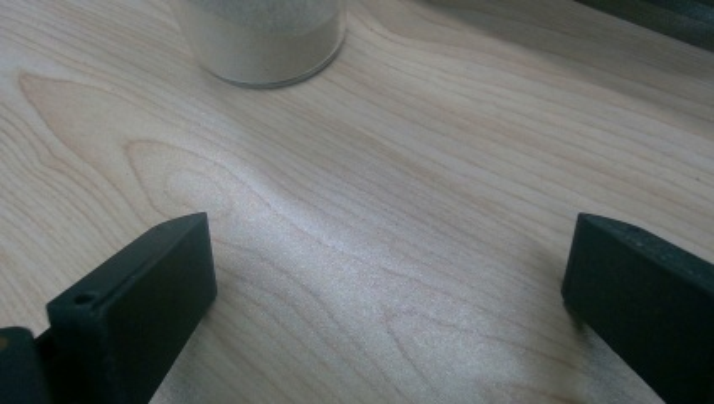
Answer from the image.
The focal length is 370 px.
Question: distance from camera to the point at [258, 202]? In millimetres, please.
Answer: 104 mm.

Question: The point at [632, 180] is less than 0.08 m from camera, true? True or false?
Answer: False.

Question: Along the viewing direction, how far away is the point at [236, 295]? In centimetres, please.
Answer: 9.1 cm.

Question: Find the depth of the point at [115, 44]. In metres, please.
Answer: 0.135 m.

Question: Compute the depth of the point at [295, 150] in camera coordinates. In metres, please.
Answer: 0.112 m.

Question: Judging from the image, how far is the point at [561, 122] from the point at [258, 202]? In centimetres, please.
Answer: 9.6 cm.

